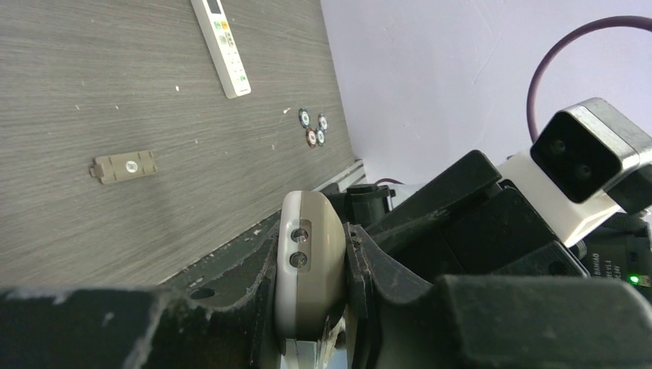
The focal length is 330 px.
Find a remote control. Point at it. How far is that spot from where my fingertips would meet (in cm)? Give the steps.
Where the fingertips would meet: pixel (319, 226), depth ≈ 14.9 cm
Remote control: pixel (231, 72), depth ≈ 43.5 cm
Forward = object depth - fingertip depth = 43.5 - 14.9 = 28.6 cm
Right of the fingertips ≈ -12.1 cm
Down from the fingertips ≈ -16.6 cm
Total distance = √(forward² + right² + down²) = √(28.6² + (-12.1)² + (-16.6)²) = 35.2 cm
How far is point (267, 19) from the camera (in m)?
0.566
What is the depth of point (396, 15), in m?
0.768
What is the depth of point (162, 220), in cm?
33.7
